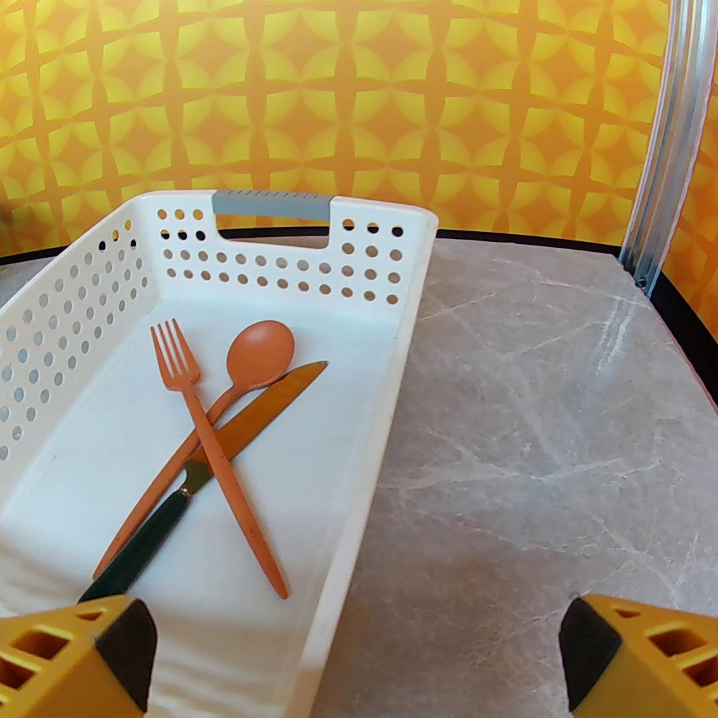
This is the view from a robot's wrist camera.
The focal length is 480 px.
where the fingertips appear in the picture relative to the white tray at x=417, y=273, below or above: Below
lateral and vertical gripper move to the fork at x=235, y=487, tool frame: Left by 5.5 cm, down by 5.9 cm
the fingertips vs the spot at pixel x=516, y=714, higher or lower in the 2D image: Higher
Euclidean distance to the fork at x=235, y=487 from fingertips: 13.8 cm
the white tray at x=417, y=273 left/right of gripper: Right
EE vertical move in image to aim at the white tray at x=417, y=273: Up
